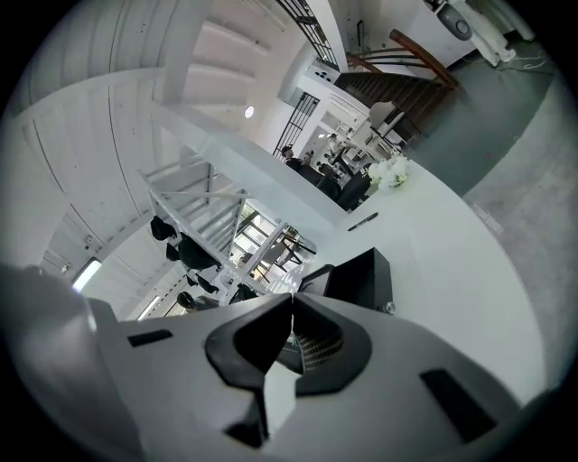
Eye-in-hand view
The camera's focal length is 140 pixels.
1. depth from camera for the spot at pixel (397, 138)
(in millimeters)
1569mm.
2. Compare the depth of the spot at pixel (246, 180) and the pen located at (363, 221). Which is farther?
The spot at pixel (246, 180).
3. i need the depth for the spot at pixel (295, 124)
(in millimeters)
4740mm.
4. Find the difference in distance from the camera, the spot at pixel (199, 246) versus the box located at (360, 276). (in millimeters)
305mm.
5. please estimate depth for the spot at pixel (342, 255)
(in millimeters)
455mm.
6. How do the spot at pixel (400, 171) and the spot at pixel (182, 282) compare, which is closer to the camera?
The spot at pixel (400, 171).
